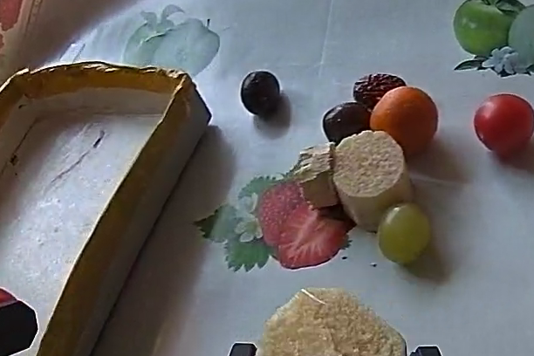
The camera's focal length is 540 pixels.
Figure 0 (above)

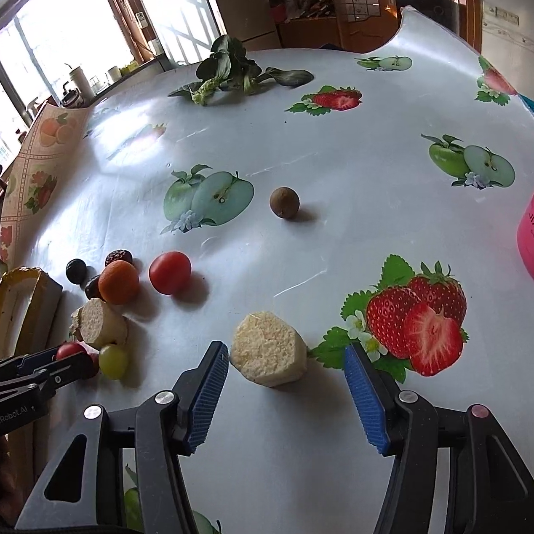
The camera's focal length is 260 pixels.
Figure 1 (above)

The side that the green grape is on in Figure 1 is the left.
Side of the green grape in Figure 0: right.
